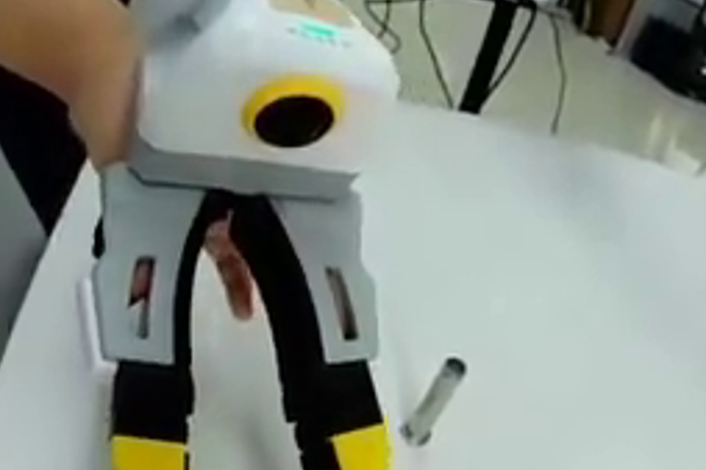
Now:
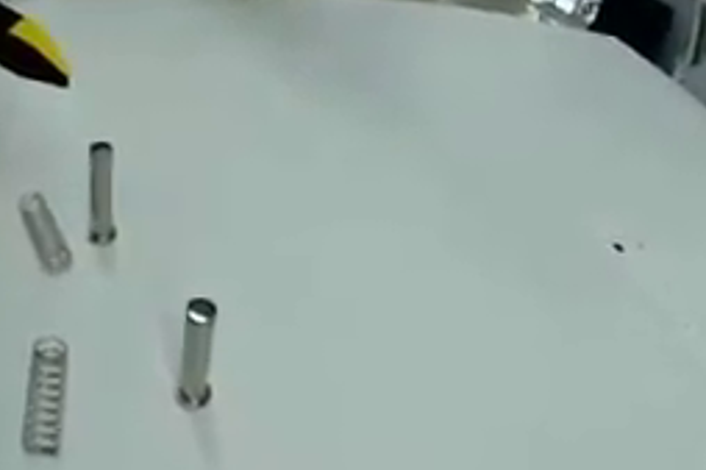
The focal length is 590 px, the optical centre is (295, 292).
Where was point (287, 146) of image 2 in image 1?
[581, 346]
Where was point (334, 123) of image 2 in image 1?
[620, 323]
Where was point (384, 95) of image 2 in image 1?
[661, 292]
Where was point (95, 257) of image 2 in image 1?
[405, 451]
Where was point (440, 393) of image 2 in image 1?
out of view
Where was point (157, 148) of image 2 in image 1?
[463, 325]
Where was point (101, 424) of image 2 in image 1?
out of view
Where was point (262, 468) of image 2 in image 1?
out of view
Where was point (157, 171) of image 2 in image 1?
[464, 354]
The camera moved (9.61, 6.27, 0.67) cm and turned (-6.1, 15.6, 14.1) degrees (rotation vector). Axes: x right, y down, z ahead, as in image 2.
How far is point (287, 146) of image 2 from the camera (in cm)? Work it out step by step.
Match in image 1: (581, 346)
Lens distortion: too large to triangulate
Depth ~ 41.2 cm
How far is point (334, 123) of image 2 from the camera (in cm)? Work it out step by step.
Match in image 1: (620, 323)
Lens distortion: too large to triangulate
Depth ~ 45.0 cm
